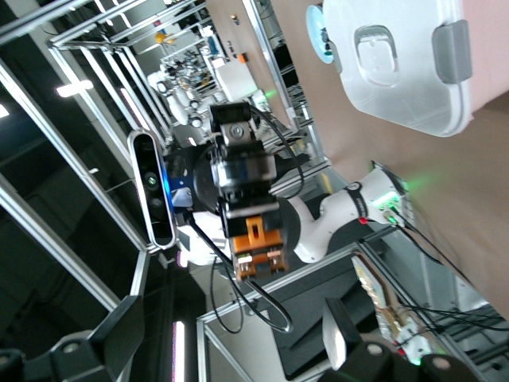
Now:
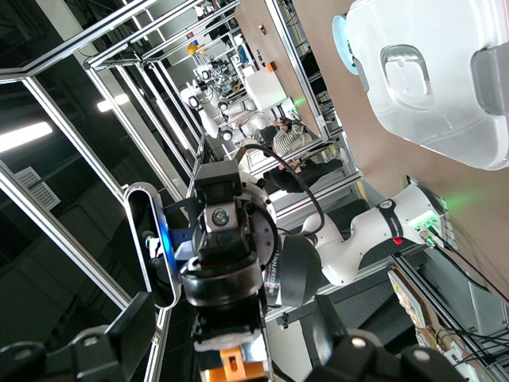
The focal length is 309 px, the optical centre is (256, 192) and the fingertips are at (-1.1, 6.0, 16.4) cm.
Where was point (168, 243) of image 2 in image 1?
[168, 187]
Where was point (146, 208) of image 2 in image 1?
[149, 152]
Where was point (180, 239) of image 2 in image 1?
[177, 185]
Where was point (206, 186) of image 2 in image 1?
[221, 111]
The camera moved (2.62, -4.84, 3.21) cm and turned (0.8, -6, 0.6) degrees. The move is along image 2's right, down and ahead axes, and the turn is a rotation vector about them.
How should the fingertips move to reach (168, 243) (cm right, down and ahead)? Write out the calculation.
Match in image 1: (168, 187)
Lens distortion: small
Without the rotation = (168, 187) rotated by (-0.8, 6, -0.6) degrees = (202, 192)
Disparity in y = 192 - 243 = -51 px
Pixels from centre = 192 - 192 = 0 px
Depth = (focal length * move down - pixels from centre * move ahead) / disparity = (309 * (-4.84) - 0 * 3.21) / (-51) = (-1495.56 - 0) / (-51) = -1495.56 / (-51) = 29.3 cm
Right of the camera = (x - centre x) * depth / focal length = (168 - 256) * 29.3 / 309 = -8.3 cm
Down from the camera = (y - centre y) * depth / focal length = (243 - 192) * 29.3 / 309 = 4.8 cm
Offset = (right, down, depth) - fingertips = (-8.3, 4.8, 29.3) - (-1.1, 6.0, 16.4) = (-7.2, -1.2, 12.9) cm
If I closed now, would that point be between the fingertips? no
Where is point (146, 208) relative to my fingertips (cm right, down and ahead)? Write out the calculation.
Match in image 1: (149, 152)
Lens distortion: small
Without the rotation = (149, 152) rotated by (-0.8, 6, -0.6) degrees = (184, 158)
Disparity in y = 158 - 208 = -50 px
Pixels from centre = 158 - 192 = -34 px
Depth = (focal length * move down - pixels from centre * move ahead) / disparity = (309 * (-4.84) - (-34) * 3.21) / (-50) = (-1495.56 - (-109.14)) / (-50) = -1386.42 / (-50) = 27.7 cm
Right of the camera = (x - centre x) * depth / focal length = (146 - 256) * 27.7 / 309 = -9.9 cm
Down from the camera = (y - centre y) * depth / focal length = (208 - 192) * 27.7 / 309 = 1.4 cm
Offset = (right, down, depth) - fingertips = (-9.9, 1.4, 27.7) - (-1.1, 6.0, 16.4) = (-8.8, -4.6, 11.3) cm
If I closed now, would that point be between the fingertips? no
